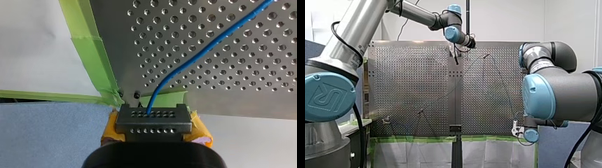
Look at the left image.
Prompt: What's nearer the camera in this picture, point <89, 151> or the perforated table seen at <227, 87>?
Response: the perforated table seen at <227, 87>

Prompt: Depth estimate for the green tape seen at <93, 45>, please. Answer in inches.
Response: approx. 11.8 inches

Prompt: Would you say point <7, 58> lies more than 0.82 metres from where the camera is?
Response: no

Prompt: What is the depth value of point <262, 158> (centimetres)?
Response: approx. 45.4 centimetres

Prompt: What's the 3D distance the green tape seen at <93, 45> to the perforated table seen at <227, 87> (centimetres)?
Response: approx. 20.3 centimetres

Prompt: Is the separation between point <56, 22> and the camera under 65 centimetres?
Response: yes

